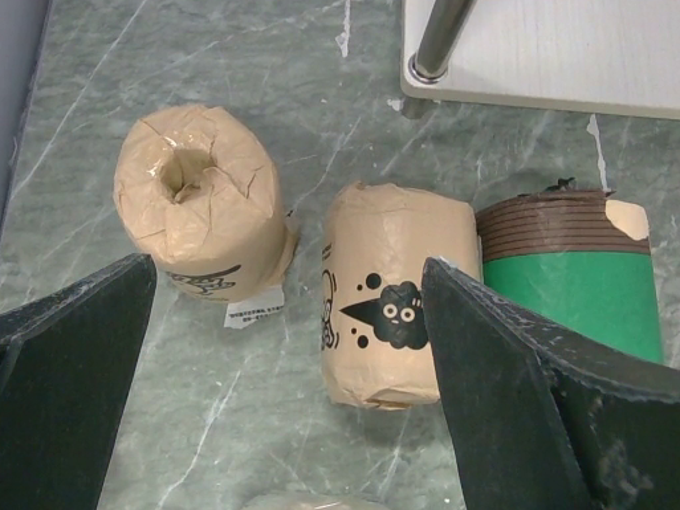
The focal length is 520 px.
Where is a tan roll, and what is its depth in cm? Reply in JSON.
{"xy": [198, 202], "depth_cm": 31.0}
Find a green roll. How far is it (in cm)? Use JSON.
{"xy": [566, 255], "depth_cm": 31.9}
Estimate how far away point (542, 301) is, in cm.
31.8
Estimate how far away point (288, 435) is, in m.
0.378
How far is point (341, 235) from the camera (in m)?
0.343
